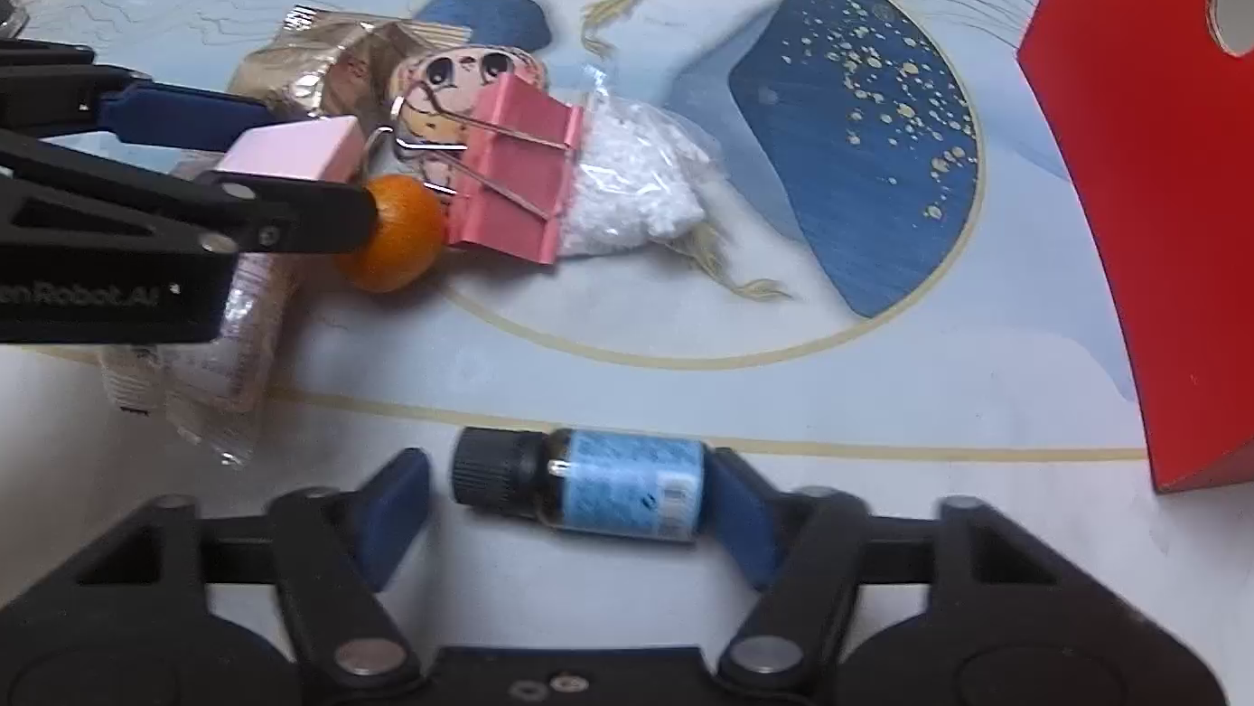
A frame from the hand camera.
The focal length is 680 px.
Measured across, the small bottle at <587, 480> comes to 0.022 m.
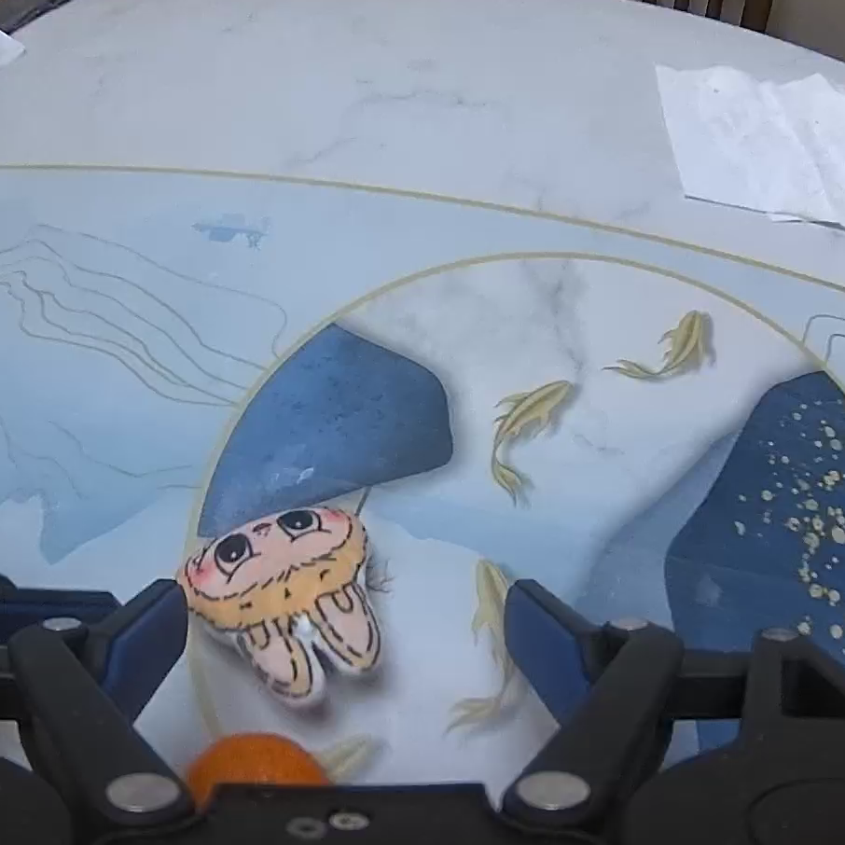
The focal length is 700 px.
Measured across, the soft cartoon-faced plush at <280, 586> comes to 0.039 m.
